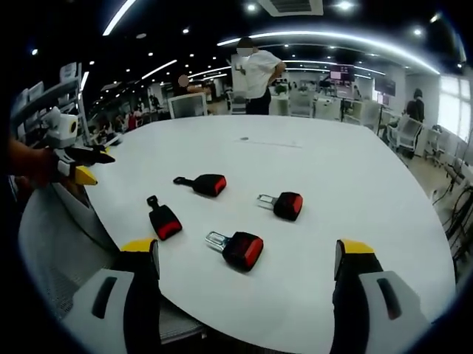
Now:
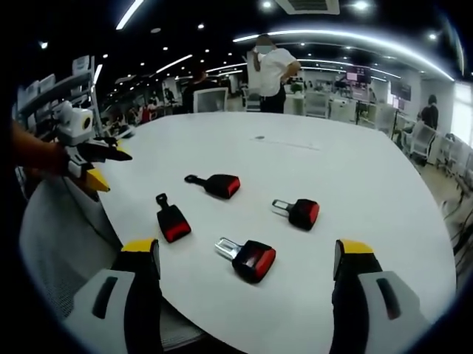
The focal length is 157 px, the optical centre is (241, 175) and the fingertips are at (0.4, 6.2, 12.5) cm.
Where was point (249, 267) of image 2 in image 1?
[238, 257]
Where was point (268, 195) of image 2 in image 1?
[254, 191]
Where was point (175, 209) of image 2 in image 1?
[166, 209]
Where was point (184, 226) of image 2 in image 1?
[175, 223]
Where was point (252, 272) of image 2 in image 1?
[242, 262]
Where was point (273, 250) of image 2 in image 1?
[260, 239]
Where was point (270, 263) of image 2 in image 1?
[258, 252]
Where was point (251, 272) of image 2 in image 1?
[241, 262]
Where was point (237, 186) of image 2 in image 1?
[224, 184]
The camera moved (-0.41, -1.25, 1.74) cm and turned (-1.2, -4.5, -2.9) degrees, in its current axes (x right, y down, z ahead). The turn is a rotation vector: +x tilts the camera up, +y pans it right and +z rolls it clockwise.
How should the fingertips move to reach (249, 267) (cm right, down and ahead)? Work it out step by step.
Match in image 1: (238, 257)
Lens distortion: too large to triangulate
Depth by eye ≈ 17.4 cm
Right of the camera ≈ 1.0 cm
Down from the camera ≈ 11.7 cm
From the fingertips = (right, down, depth) - fingertips = (1.0, 11.7, 17.4) - (0.4, 6.2, 12.5) = (0.6, 5.5, 4.9) cm
Between the fingers? no
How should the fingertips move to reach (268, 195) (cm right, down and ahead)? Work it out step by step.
Match in image 1: (254, 191)
Lens distortion: small
Without the rotation = (254, 191) rotated by (1.2, 4.5, 2.9) degrees = (266, 189)
Shift in y = 189 - 195 = -6 px, too small to triangulate
Depth by eye ≈ 33.2 cm
Right of the camera ≈ 5.8 cm
Down from the camera ≈ 4.4 cm
From the fingertips = (right, down, depth) - fingertips = (5.8, 4.4, 33.2) - (0.4, 6.2, 12.5) = (5.4, -1.8, 20.7) cm
Between the fingers? no
